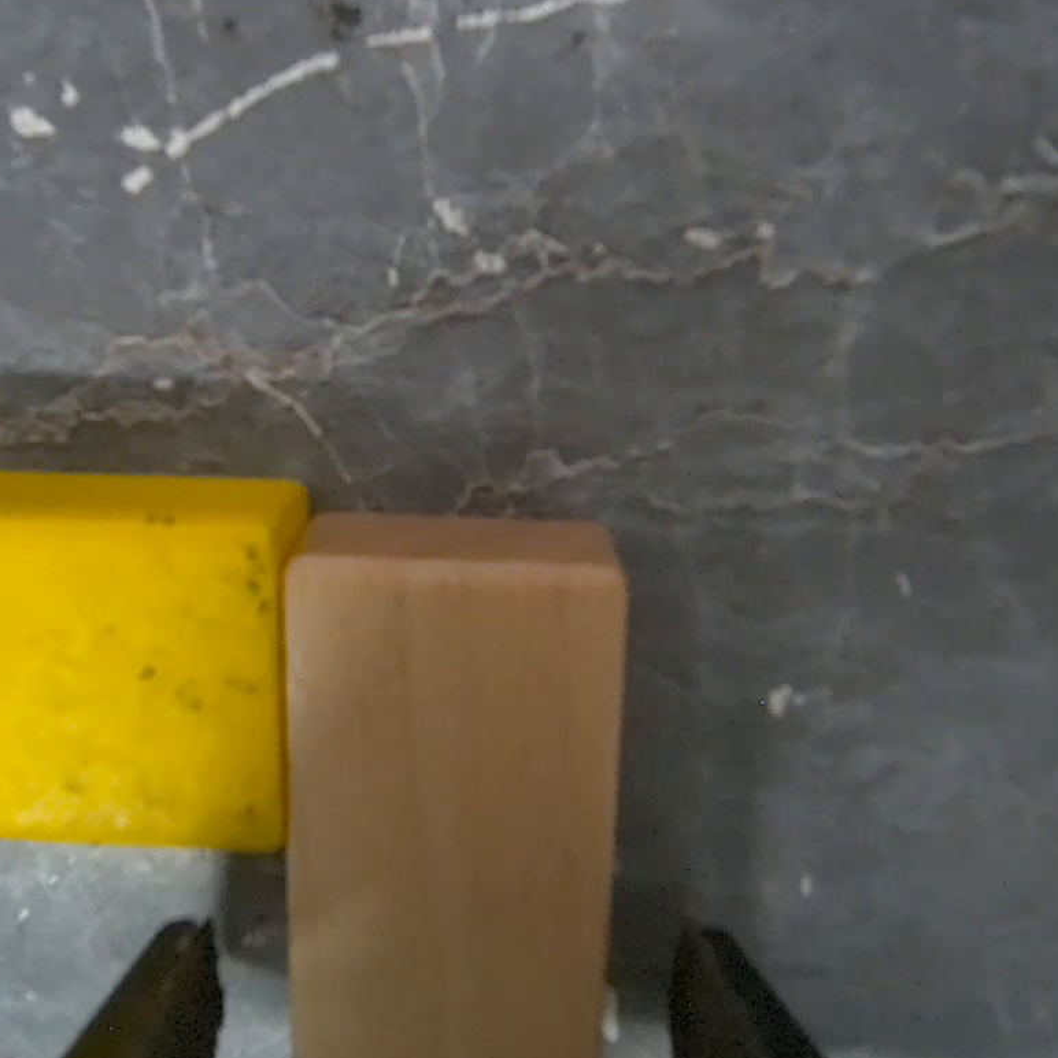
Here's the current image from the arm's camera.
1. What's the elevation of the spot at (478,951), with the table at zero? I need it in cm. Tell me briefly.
Its height is 1.7 cm.
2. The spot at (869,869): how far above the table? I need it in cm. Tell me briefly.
Its height is 0.0 cm.
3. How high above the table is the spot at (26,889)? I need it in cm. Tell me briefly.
Its height is 0.0 cm.
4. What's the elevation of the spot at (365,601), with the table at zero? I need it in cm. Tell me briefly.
It's 1.5 cm up.
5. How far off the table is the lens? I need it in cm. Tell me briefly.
The camera is at 8.6 cm.
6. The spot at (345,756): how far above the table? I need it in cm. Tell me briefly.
It's 1.6 cm up.
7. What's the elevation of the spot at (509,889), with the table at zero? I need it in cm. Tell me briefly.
It's 1.7 cm up.
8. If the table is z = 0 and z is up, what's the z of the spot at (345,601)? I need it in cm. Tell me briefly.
It's 1.5 cm up.
